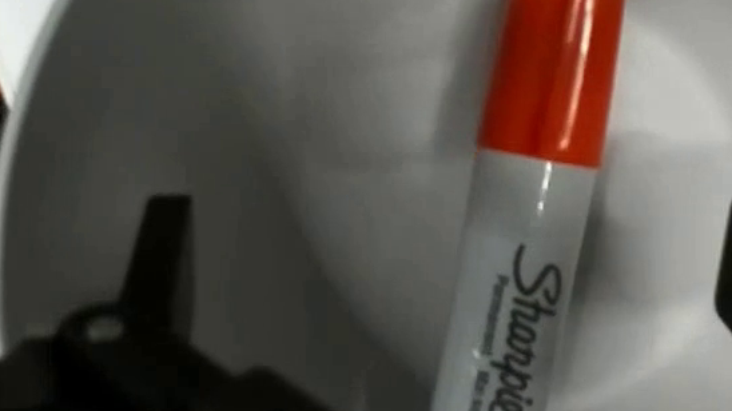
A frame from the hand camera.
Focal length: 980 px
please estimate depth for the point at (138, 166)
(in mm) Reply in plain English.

Measured from the camera, the point at (138, 166) is 156 mm away.

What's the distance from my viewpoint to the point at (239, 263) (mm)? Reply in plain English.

The estimated depth of the point at (239, 263) from the camera is 185 mm.

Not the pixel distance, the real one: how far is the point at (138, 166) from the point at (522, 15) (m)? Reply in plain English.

A straight line from the point at (138, 166) to the point at (522, 15) would be 0.074 m long.

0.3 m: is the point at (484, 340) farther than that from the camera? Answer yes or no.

no

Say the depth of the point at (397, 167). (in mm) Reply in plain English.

From where the picture was taken, the point at (397, 167) is about 199 mm away.

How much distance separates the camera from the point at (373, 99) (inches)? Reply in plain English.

The distance from the camera to the point at (373, 99) is 7.7 in.

